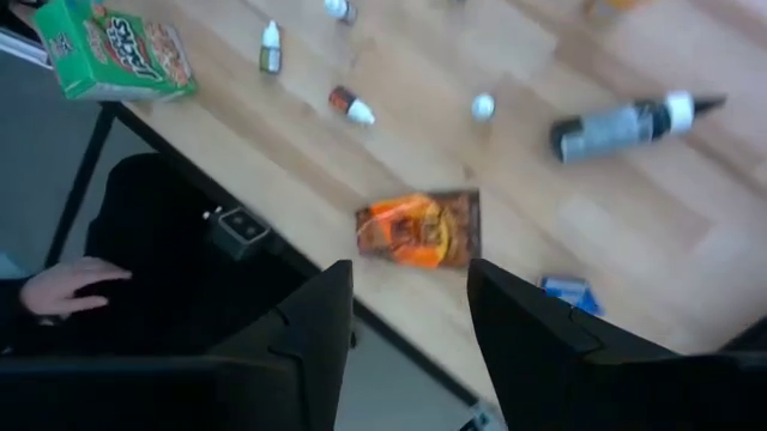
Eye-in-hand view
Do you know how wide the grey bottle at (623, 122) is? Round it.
Approx. 3cm.

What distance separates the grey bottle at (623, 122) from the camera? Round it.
Approx. 30cm.

